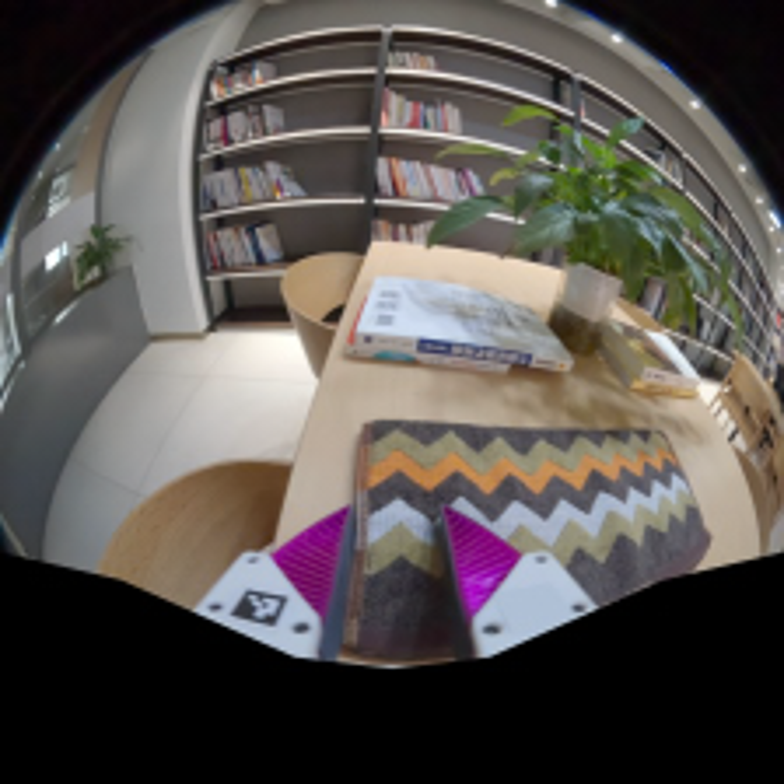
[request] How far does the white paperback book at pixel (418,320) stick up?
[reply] 1.5 in
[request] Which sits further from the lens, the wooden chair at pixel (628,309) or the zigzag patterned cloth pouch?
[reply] the wooden chair
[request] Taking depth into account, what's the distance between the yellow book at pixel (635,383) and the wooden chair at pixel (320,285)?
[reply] 28.3 in
